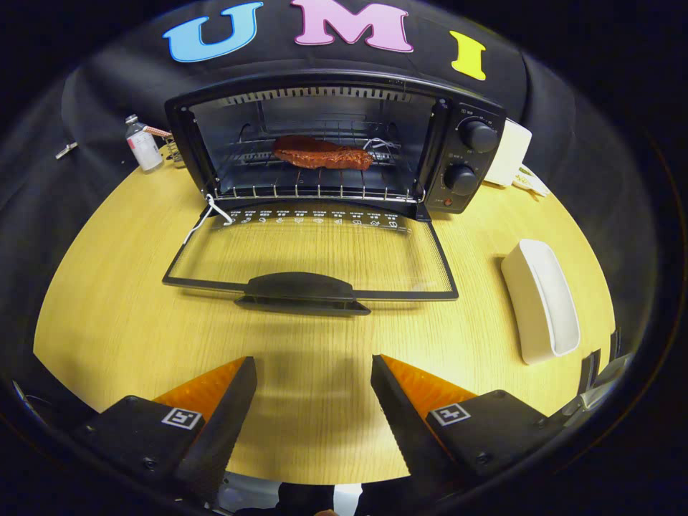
(1) If the gripper were directly over the small bottle seen at (141, 145) but should be over the dark handle, which way should it shift to correct the error, left or right?
A) left
B) right
Solution: B)
(2) If the dark handle and the small bottle seen at (141, 145) are sorted by x with reverse=False, which ends up last, the small bottle seen at (141, 145) or the dark handle?
A) the small bottle
B) the dark handle
Solution: B)
